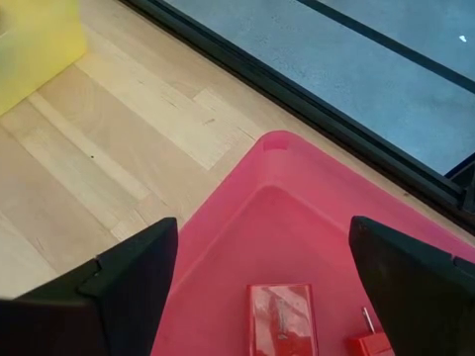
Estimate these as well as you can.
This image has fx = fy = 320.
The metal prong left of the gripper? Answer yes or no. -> No.
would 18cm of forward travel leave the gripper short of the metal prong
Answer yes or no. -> No.
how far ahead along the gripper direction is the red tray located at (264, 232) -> 13.6cm.
